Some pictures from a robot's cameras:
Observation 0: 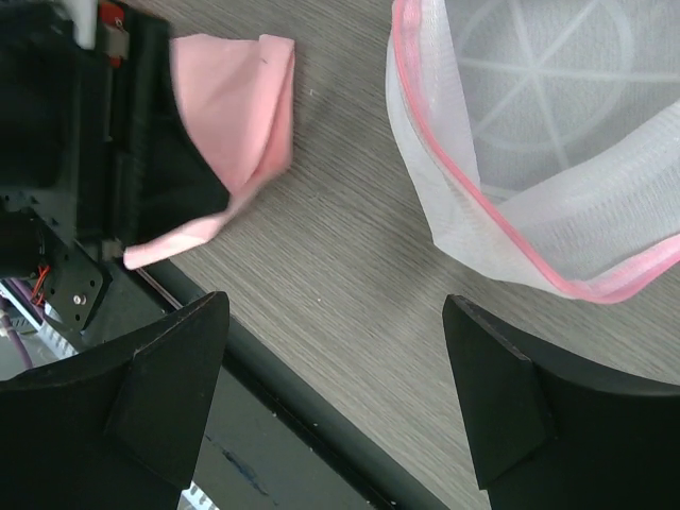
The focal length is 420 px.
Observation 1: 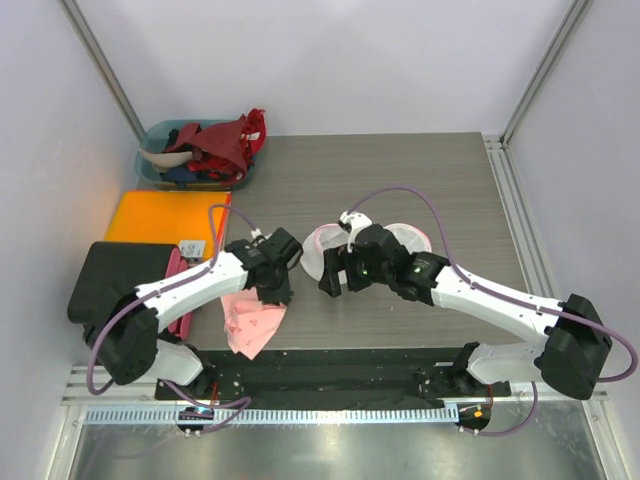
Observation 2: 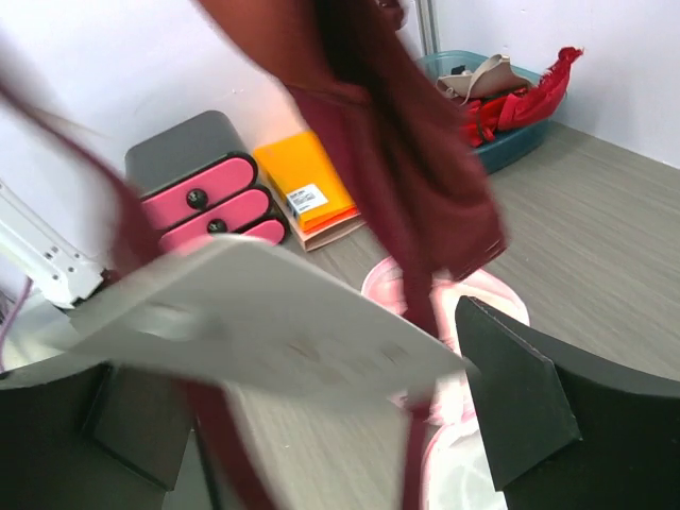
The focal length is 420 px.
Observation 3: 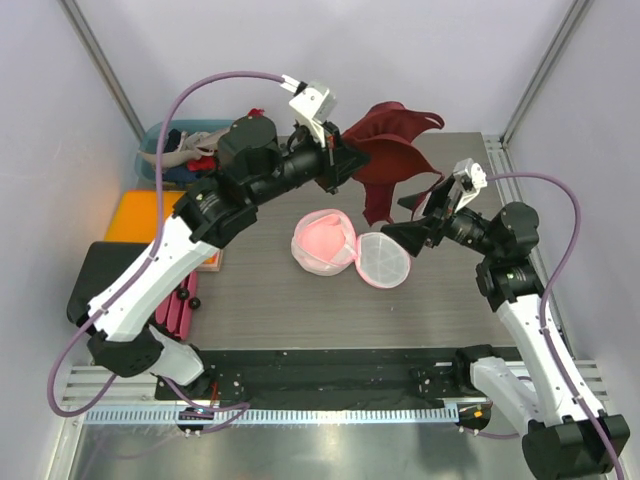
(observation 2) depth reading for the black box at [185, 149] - 64.1cm
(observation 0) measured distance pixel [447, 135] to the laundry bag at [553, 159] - 10.1cm
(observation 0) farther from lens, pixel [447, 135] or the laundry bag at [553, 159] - the laundry bag at [553, 159]
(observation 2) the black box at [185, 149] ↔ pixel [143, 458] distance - 61.6cm
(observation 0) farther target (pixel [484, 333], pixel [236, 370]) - pixel [236, 370]
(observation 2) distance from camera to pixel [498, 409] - 11.0cm
